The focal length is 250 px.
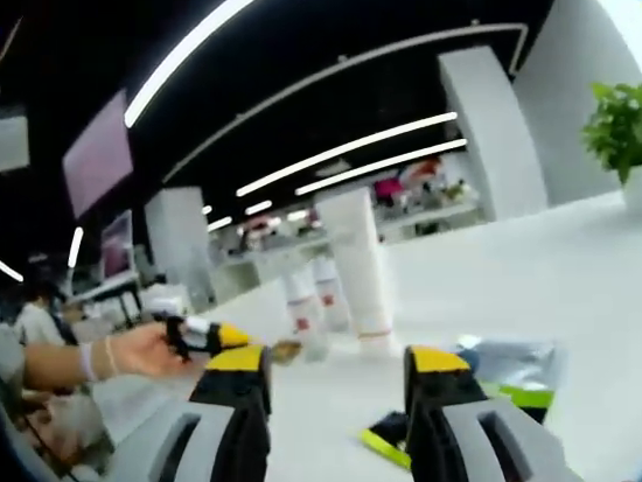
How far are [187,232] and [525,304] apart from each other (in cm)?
458.1

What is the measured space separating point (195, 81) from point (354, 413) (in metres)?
3.193

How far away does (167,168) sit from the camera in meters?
3.709

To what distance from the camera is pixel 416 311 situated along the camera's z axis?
0.385m

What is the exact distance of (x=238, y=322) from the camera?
56.9 centimetres

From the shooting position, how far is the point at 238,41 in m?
1.806

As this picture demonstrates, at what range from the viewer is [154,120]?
8.191 ft

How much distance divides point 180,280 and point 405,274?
406.4cm

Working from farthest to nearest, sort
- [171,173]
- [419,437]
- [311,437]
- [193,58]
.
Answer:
[171,173]
[193,58]
[311,437]
[419,437]

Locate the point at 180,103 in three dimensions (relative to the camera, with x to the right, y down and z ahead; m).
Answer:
(-1.817, -1.728, 2.424)

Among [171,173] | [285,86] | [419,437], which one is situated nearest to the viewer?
[419,437]

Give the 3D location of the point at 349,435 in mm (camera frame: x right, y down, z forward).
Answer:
(21, 165, 161)

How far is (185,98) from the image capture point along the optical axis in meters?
2.379

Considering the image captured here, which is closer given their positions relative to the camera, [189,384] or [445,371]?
[445,371]

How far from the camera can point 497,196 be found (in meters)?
2.184

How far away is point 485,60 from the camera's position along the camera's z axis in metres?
1.942

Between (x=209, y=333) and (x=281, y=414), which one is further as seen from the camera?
(x=209, y=333)

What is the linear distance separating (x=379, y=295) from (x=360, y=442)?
15.2 centimetres

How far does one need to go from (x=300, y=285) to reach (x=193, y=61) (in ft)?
9.249

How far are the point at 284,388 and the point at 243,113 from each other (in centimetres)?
337.7

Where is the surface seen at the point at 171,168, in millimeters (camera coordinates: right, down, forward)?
(-2659, -1257, 3668)

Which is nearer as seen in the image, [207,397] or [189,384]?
[207,397]

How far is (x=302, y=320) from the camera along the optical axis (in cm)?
29.7
